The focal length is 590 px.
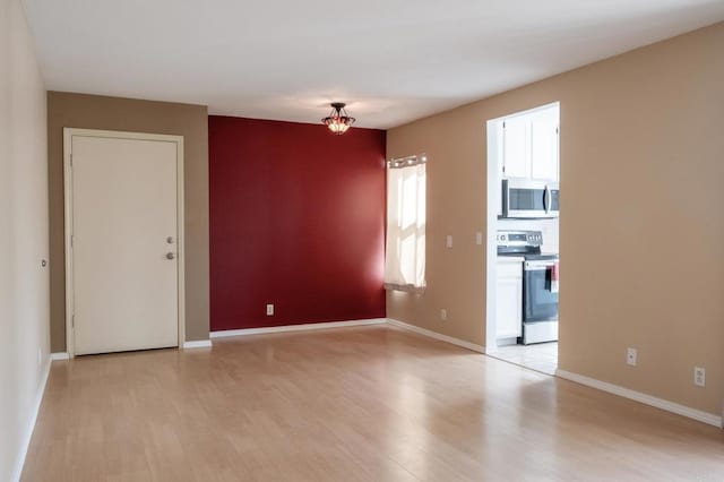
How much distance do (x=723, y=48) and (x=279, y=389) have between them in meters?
3.67

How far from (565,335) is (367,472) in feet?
7.89

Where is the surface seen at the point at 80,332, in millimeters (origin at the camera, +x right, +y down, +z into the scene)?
(-2593, 840, 5406)

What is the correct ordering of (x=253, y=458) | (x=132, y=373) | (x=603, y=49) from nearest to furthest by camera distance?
1. (x=253, y=458)
2. (x=603, y=49)
3. (x=132, y=373)

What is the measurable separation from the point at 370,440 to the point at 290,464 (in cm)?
53

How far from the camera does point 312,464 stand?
9.78 ft

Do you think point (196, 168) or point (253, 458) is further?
point (196, 168)

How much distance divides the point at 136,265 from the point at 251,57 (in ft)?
8.18

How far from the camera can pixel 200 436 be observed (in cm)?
339

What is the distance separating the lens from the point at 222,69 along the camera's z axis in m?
4.54

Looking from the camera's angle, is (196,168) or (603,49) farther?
(196,168)

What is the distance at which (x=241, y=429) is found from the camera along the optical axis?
11.5 ft

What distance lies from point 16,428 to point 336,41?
2.87 metres

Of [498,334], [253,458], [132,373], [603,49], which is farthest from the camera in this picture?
[498,334]

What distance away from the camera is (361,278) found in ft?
23.7

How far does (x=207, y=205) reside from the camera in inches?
232

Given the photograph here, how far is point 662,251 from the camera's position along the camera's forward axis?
3.87m

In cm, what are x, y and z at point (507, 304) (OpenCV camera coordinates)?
(144, 64, 582)

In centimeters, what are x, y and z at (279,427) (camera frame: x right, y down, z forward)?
(-49, 112, 353)

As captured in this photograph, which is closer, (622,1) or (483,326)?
(622,1)

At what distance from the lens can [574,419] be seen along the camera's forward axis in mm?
3656

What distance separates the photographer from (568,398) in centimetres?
410

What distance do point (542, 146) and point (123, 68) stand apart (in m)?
4.11
